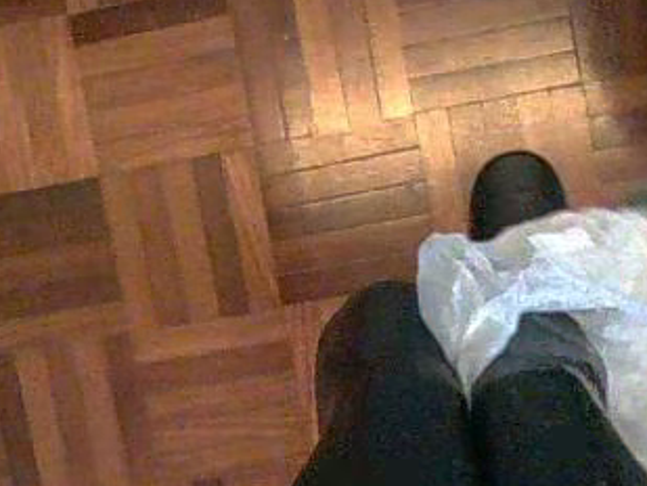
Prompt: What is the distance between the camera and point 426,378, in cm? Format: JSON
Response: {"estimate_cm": 7.2}

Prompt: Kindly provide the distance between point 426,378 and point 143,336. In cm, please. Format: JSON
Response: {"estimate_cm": 61.2}

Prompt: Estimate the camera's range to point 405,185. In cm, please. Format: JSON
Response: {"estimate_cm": 62.5}

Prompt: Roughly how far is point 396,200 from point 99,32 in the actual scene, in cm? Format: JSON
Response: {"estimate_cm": 25.7}

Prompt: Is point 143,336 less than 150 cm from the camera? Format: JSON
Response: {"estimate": true}

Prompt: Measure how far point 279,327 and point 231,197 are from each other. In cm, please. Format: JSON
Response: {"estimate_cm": 10.5}

